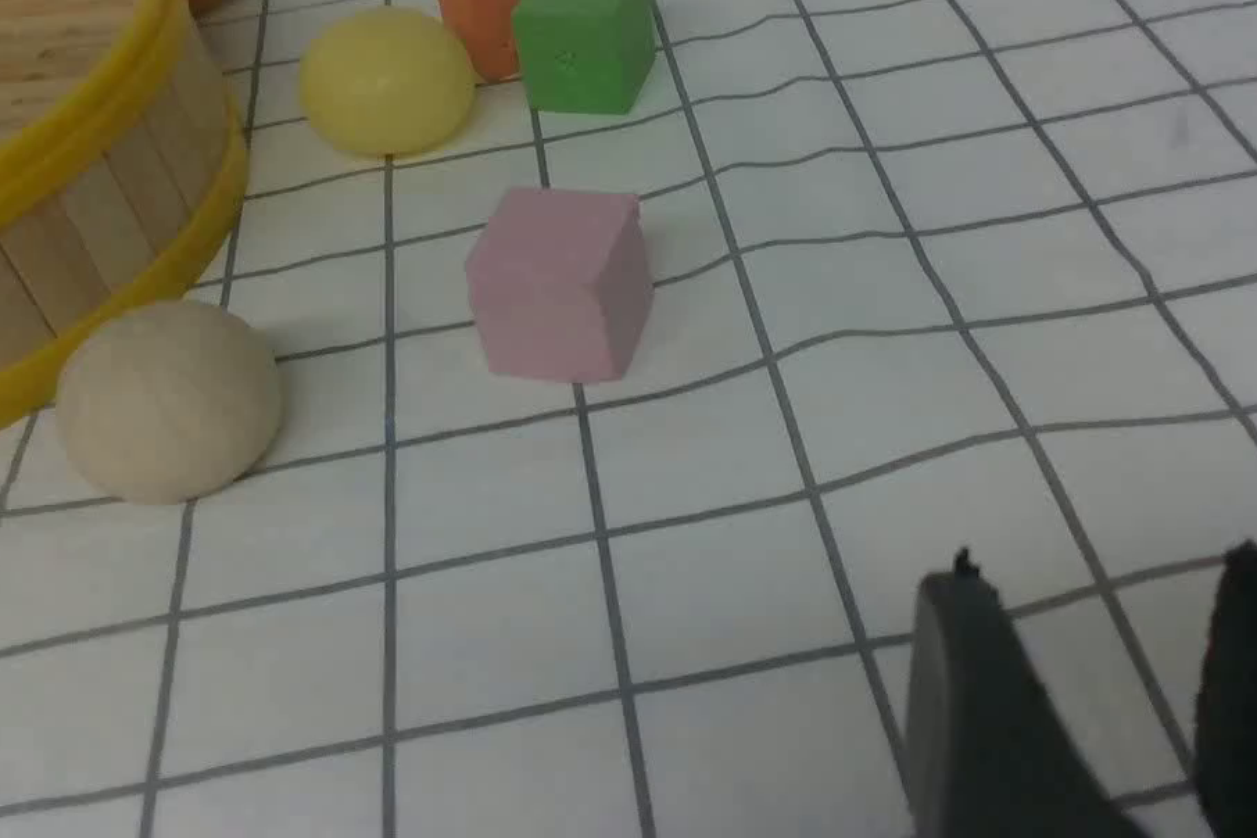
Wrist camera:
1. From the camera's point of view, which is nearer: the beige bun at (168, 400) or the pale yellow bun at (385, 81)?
the beige bun
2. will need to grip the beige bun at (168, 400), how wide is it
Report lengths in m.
0.054 m
